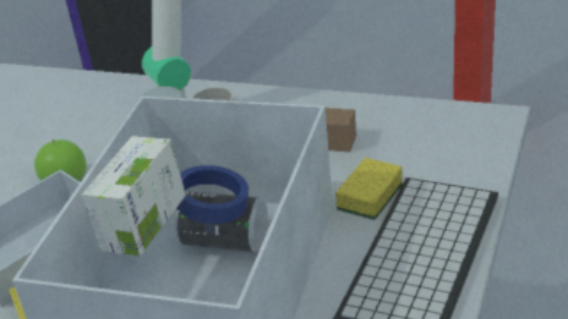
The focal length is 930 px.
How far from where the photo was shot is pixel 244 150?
128.9cm

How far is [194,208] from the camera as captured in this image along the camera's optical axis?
3.807 feet

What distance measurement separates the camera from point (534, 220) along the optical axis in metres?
2.382

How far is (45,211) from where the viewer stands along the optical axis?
1365 millimetres

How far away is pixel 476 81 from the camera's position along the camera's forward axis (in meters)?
2.479

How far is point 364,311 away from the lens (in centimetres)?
111.8

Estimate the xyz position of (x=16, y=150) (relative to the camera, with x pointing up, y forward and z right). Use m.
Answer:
(0.015, 1.521, -0.442)

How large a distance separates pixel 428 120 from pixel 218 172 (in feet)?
1.317

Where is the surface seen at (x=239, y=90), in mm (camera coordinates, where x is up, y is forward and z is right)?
(119, 1607, -77)

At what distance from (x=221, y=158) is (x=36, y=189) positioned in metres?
0.279

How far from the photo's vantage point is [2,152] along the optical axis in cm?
152.2

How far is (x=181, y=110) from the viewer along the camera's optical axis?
4.187 feet

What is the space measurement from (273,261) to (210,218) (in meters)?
0.159

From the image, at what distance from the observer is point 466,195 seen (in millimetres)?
1281

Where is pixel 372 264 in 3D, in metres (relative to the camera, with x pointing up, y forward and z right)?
(-0.134, 1.184, 0.112)
